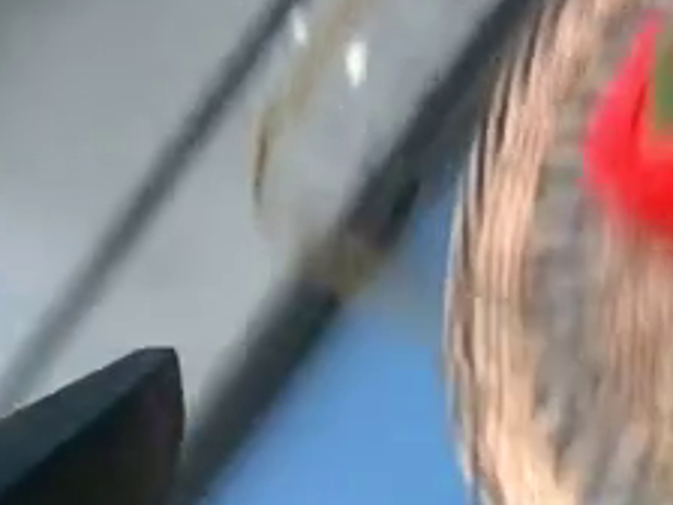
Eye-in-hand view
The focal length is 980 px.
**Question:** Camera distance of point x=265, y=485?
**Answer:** 392 mm

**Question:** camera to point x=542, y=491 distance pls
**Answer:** 323 mm

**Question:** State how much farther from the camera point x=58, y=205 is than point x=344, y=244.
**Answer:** 1533 mm

